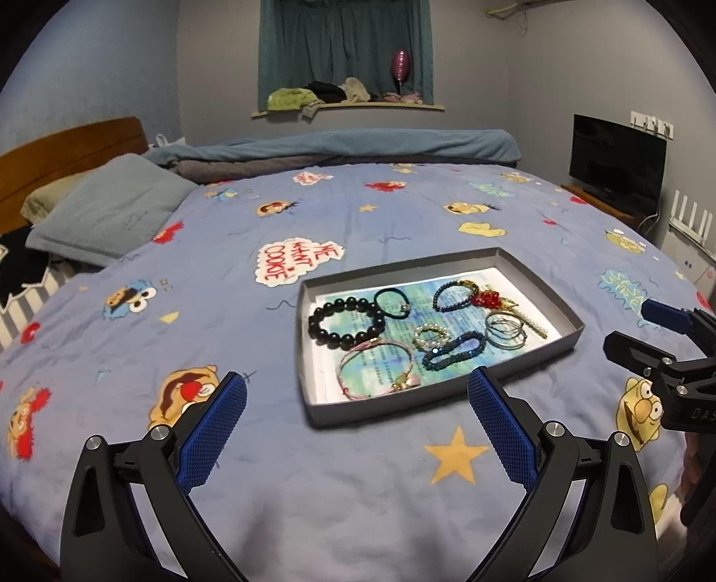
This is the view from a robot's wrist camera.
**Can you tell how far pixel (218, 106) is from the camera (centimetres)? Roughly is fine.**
169 cm

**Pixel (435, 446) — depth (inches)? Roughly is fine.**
7 in

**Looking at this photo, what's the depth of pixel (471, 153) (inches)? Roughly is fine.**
43 in

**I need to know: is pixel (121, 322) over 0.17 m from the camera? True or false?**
true

